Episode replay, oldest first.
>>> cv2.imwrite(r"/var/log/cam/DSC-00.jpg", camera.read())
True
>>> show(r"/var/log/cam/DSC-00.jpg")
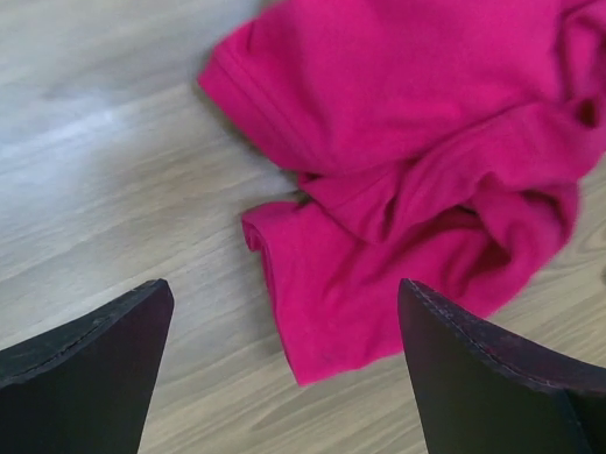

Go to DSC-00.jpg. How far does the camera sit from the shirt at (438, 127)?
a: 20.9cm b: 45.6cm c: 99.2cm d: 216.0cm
a

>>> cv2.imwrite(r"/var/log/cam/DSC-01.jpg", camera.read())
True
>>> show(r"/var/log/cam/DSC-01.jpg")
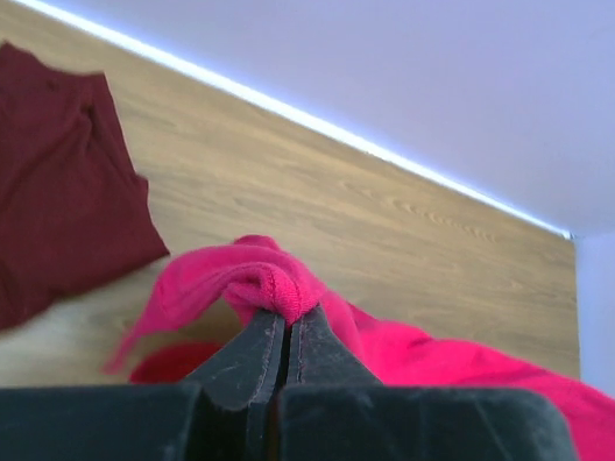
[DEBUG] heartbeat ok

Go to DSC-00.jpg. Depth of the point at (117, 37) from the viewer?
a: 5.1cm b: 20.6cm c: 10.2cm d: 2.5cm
b

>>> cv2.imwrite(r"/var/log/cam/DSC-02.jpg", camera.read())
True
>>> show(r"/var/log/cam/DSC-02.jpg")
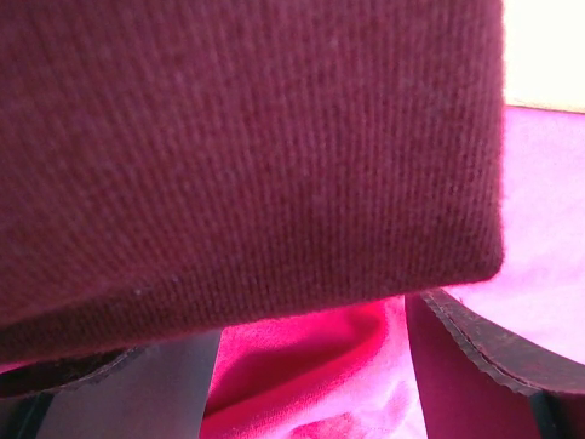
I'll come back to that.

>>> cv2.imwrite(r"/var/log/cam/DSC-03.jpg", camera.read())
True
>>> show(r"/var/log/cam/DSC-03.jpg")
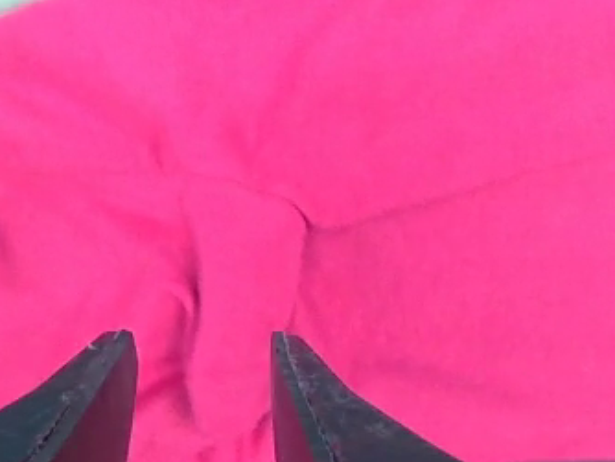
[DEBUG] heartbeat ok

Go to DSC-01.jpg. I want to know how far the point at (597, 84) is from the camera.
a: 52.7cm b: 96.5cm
a

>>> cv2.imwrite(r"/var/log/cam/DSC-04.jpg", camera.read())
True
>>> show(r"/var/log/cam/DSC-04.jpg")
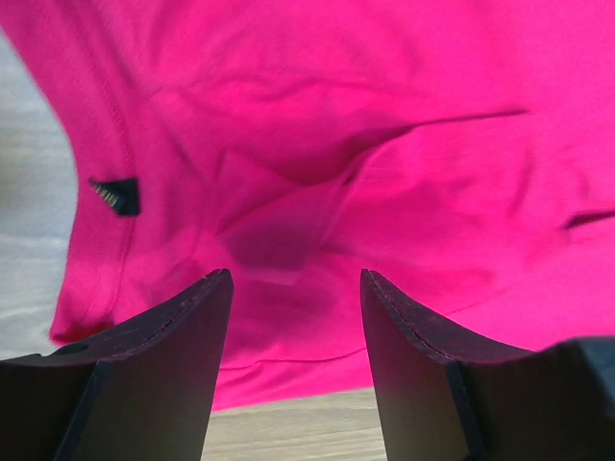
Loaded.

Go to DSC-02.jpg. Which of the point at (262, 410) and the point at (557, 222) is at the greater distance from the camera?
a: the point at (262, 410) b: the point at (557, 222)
b

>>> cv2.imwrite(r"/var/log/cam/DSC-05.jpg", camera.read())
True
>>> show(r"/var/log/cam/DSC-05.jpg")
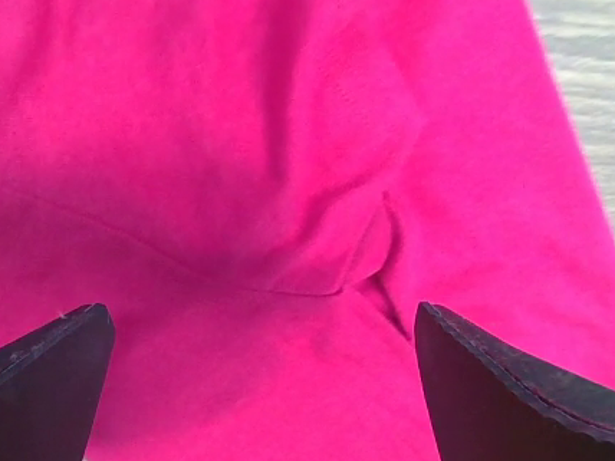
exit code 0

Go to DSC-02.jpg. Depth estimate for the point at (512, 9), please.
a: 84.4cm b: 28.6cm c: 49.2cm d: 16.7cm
d

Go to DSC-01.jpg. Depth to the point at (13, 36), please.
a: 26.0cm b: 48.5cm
b

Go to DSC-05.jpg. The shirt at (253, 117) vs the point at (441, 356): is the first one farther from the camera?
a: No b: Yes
b

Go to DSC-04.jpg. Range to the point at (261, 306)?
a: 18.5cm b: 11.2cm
a

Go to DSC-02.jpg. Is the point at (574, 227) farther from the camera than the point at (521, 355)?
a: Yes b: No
a

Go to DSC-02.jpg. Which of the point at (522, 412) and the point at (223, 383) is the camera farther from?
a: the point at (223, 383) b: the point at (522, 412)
a

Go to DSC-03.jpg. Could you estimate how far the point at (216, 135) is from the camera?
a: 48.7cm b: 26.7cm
b

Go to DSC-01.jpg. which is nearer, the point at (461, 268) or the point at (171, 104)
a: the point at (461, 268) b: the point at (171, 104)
b

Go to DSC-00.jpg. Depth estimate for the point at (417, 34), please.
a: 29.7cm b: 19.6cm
b

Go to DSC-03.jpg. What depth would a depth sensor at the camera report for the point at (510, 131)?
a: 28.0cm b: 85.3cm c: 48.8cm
a

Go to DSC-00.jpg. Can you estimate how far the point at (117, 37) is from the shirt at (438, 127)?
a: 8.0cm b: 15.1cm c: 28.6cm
b

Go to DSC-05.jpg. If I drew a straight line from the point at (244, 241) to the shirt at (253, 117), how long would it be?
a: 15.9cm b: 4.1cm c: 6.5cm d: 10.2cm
b

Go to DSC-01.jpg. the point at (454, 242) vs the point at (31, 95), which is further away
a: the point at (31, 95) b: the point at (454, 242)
b

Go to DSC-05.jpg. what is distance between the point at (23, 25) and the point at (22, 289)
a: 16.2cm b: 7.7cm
b

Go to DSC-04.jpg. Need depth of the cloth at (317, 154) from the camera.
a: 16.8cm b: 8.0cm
a

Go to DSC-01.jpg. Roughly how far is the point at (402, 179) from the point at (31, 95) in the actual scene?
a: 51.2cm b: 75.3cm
a

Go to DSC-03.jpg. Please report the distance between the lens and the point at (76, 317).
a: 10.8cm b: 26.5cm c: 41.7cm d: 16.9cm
b

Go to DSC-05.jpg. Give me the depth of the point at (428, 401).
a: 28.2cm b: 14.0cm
b

